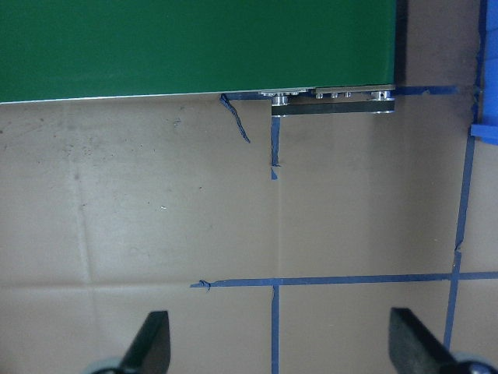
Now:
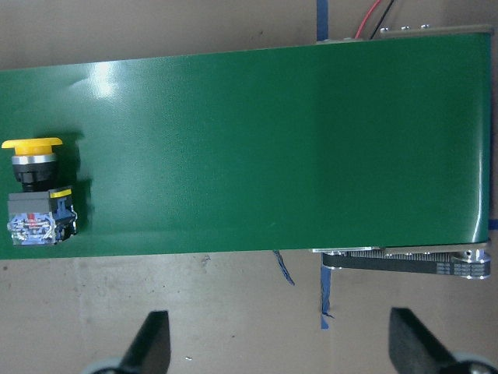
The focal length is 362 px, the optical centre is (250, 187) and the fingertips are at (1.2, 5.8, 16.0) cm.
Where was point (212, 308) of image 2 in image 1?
[182, 163]
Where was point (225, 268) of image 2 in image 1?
[192, 128]
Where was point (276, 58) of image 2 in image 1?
out of view
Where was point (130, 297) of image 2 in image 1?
[112, 155]
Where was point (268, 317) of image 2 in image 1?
[229, 170]
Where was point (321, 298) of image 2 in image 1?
[271, 154]
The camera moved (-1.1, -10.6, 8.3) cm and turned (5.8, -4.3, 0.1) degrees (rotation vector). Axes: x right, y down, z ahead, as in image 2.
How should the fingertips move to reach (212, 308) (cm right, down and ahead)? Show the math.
Same point in image 1: (182, 163)
Lens distortion: small
Corrected for the turn = (182, 163) rotated by (-5.8, 4.3, -0.1) degrees = (210, 200)
Disparity in y = 200 - 308 = -108 px
Pixels from centre = 200 - 187 = 13 px
Depth = (focal length · move down - pixels from centre · move ahead) / disparity = (362 · (-10.6) - 13 · 8.3) / (-108) = (-3837.2 - 107.9) / (-108) = -3945.1 / (-108) = 36.5 cm
Right of the camera = (x - centre x) · depth / focal length = (212 - 250) · 36.5 / 362 = -3.8 cm
Down from the camera = (y - centre y) · depth / focal length = (308 - 187) · 36.5 / 362 = 12.2 cm
Offset = (right, down, depth) - fingertips = (-3.8, 12.2, 36.5) - (1.2, 5.8, 16.0) = (-5.0, 6.4, 20.5) cm
Between the fingers? no
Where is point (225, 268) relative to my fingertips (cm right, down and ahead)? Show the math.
Same point in image 1: (192, 128)
Lens distortion: small
Corrected for the turn = (192, 128) rotated by (-5.8, 4.3, -0.1) degrees = (220, 166)
Disparity in y = 166 - 268 = -102 px
Pixels from centre = 166 - 187 = -21 px
Depth = (focal length · move down - pixels from centre · move ahead) / disparity = (362 · (-10.6) - (-21) · 8.3) / (-102) = (-3837.2 - (-174.3)) / (-102) = -3662.9 / (-102) = 35.9 cm
Right of the camera = (x - centre x) · depth / focal length = (225 - 250) · 35.9 / 362 = -2.5 cm
Down from the camera = (y - centre y) · depth / focal length = (268 - 187) · 35.9 / 362 = 8.0 cm
Offset = (right, down, depth) - fingertips = (-2.5, 8.0, 35.9) - (1.2, 5.8, 16.0) = (-3.7, 2.2, 19.9) cm
Between the fingers? no
